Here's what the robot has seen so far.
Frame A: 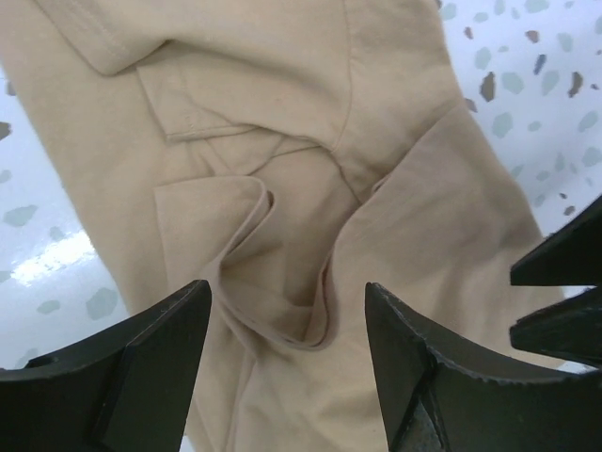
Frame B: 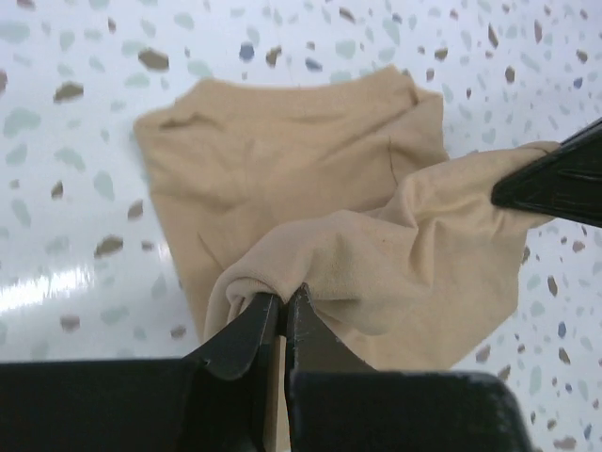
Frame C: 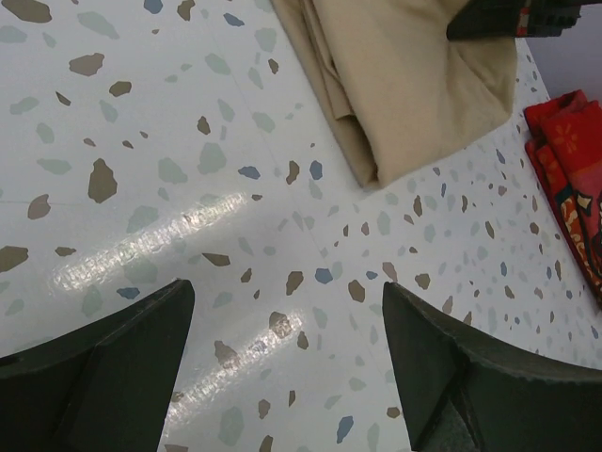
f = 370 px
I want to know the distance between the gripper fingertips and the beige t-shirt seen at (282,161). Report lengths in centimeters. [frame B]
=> 16.0
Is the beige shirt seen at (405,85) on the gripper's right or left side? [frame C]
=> right
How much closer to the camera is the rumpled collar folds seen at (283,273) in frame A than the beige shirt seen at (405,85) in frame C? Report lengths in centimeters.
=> 10.7
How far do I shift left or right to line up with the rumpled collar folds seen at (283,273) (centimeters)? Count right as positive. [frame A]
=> -0.6
